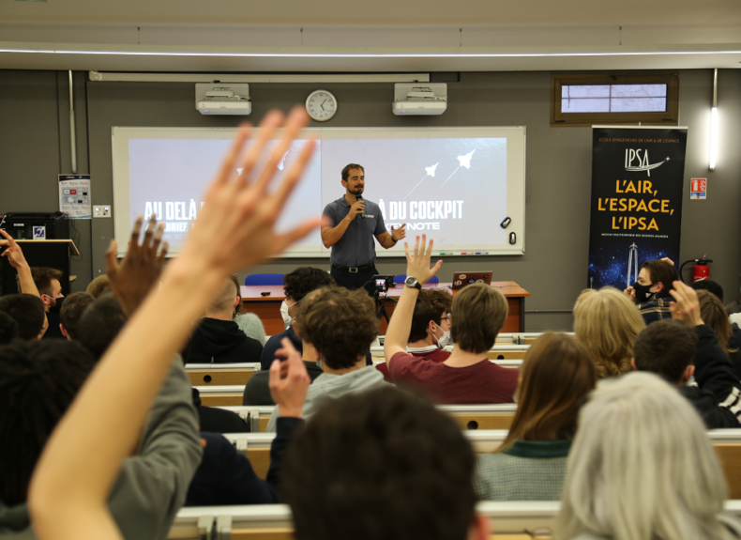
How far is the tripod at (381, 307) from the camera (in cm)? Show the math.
Edges: (379, 286), (380, 320)
True size ≈ 25.9 cm
Size in the image = sqrt((380 - 379)^2 + (320 - 286)^2) = 34 px
Focal length ≈ 580 px
Distance = focal length * true size / size in the image = 580 * 25.9 / 34 = 441.8 cm
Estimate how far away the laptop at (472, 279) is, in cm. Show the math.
Edges: (452, 281), (491, 280)
True size ≈ 34.3 cm
Size in the image = sqrt((491 - 452)^2 + (281 - 280)^2) = 39 px
Distance = focal length * true size / size in the image = 580 * 34.3 / 39 = 510.1 cm
